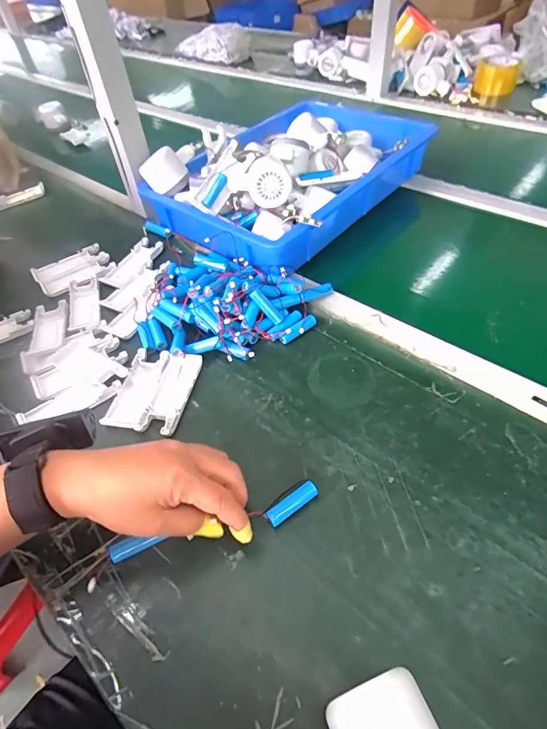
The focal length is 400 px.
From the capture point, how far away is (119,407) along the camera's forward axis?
1.461 feet

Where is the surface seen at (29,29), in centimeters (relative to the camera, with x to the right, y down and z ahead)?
(-101.6, -139.4, 168.3)

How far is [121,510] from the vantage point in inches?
11.21

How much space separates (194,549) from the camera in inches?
13.59

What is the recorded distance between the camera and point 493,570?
12.51 inches

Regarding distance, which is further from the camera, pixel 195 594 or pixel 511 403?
pixel 511 403

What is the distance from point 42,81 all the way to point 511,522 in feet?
5.777

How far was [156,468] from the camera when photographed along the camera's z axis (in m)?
0.291

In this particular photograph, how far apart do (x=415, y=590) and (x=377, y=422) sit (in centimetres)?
15.2

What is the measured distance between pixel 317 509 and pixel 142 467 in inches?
6.24

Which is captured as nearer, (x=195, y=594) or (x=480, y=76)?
(x=195, y=594)

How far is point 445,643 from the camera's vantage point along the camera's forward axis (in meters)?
0.288

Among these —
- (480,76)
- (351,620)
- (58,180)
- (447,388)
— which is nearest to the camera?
(351,620)

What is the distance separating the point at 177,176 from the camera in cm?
60.1

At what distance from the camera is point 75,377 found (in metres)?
0.470

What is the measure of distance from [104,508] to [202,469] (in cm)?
7.3

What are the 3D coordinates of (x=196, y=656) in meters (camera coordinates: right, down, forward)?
(-0.056, 0.214, 0.296)

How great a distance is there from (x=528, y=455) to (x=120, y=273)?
55.6cm

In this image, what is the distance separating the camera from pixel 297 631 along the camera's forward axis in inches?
11.84

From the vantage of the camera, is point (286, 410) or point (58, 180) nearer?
point (286, 410)

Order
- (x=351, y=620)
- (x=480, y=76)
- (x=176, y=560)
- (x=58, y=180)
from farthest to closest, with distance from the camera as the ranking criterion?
(x=480, y=76) > (x=58, y=180) > (x=176, y=560) > (x=351, y=620)

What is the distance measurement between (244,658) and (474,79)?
1199 millimetres

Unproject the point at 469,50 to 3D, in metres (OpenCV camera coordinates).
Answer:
(0.490, -0.784, 1.011)
